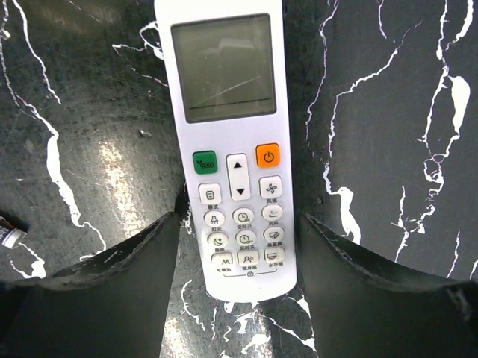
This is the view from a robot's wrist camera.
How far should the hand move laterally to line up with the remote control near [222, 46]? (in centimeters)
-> left by 0.5 centimetres
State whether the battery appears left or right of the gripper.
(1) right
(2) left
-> 2
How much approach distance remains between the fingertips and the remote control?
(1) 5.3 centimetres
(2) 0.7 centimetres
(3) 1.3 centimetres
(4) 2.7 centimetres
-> 4
